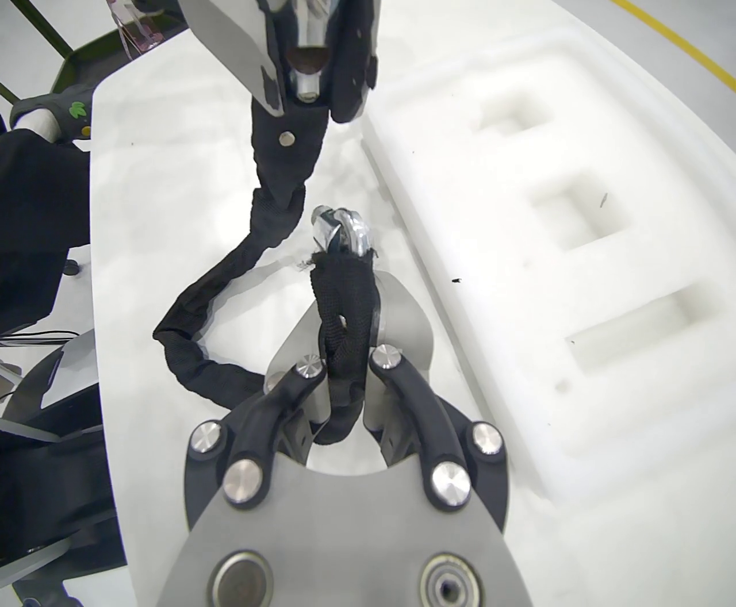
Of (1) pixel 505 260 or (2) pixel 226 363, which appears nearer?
(1) pixel 505 260

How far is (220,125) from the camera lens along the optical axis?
0.31 metres

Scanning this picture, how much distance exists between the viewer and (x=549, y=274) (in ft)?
0.53

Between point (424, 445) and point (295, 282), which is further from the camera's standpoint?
point (295, 282)

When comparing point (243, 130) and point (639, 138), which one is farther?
point (243, 130)

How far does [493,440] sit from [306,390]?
0.05 m

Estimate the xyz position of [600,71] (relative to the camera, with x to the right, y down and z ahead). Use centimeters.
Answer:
(19.6, -17.9, 18.9)

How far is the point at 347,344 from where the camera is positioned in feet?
0.34

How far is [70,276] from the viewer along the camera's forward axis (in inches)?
41.29

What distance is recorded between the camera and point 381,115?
0.22 meters

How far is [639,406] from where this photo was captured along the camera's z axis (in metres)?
0.13

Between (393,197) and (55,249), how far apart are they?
0.54 metres

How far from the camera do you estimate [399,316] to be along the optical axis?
102 millimetres

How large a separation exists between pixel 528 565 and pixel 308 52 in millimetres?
266

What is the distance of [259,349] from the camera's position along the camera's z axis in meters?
0.22

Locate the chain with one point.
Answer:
(229, 275)

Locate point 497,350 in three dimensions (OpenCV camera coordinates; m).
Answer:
(0.080, 0.030, 0.149)

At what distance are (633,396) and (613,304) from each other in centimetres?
5.2
